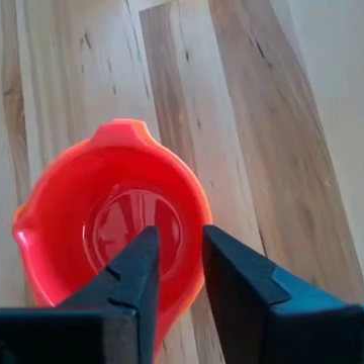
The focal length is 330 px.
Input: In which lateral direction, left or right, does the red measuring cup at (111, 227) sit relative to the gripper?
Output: left
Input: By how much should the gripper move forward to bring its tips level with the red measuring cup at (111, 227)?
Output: approximately 2.4 in
